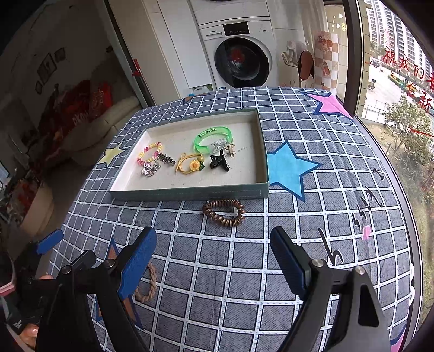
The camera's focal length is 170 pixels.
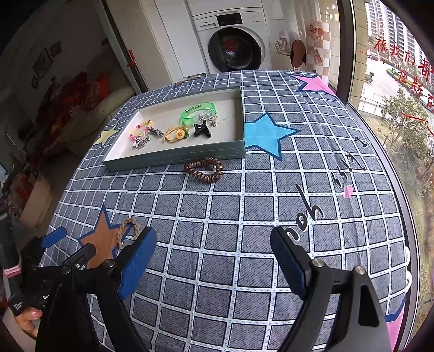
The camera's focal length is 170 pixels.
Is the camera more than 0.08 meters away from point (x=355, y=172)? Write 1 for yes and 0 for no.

1

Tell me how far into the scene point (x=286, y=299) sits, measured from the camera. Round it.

Point (x=286, y=299) has a depth from the camera of 0.13 meters.

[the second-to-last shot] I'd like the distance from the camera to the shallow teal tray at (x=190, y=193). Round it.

The camera's distance to the shallow teal tray at (x=190, y=193) comes out to 0.24 meters.

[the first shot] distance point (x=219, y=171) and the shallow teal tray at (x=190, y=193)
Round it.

Point (x=219, y=171) and the shallow teal tray at (x=190, y=193) are 0.07 meters apart.

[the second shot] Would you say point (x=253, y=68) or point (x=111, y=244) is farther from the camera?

Looking at point (x=253, y=68) and point (x=111, y=244), the one further back is point (x=253, y=68).

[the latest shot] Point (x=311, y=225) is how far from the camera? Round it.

As far as I can tell, point (x=311, y=225) is 0.17 meters from the camera.

